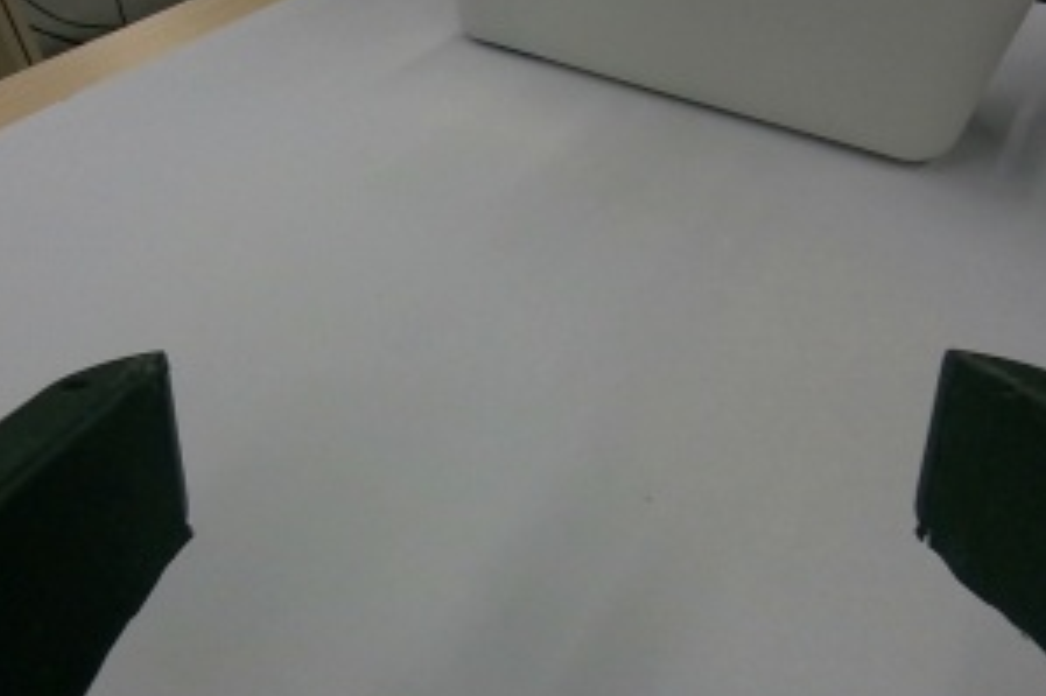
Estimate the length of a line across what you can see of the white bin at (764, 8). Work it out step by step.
Real size ≈ 25.9 cm
Edges: (467, 33), (1016, 33)
Size in pixels = 1016 - 467 = 549 px
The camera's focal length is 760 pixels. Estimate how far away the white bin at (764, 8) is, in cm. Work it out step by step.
Depth = focal length × real size / size in pixels = 760 × 25.9 / 549 = 35.9 cm
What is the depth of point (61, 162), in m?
0.35
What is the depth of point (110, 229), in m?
0.32
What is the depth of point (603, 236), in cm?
31.4
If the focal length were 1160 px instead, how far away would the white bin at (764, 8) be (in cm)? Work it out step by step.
Depth = focal length × real size / size in pixels = 1160 × 25.9 / 549 = 54.7 cm
